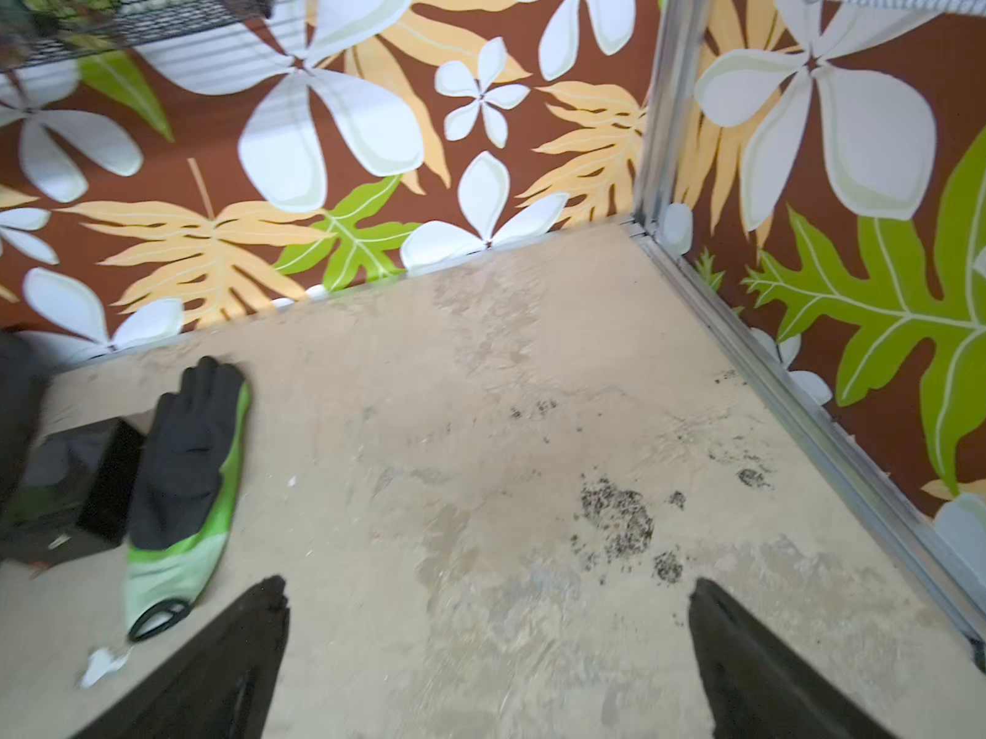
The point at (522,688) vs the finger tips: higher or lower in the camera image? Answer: In the camera image, the point at (522,688) appears lower than the finger tips.
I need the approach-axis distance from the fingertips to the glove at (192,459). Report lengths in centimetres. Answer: Roughly 23.0 cm.
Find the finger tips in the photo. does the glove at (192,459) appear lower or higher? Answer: The glove at (192,459) is higher in the photo.
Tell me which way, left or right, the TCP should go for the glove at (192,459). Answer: Left, judging by the image.
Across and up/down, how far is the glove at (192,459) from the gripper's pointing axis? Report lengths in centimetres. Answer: Shift 25.4 cm left and 14.4 cm down.
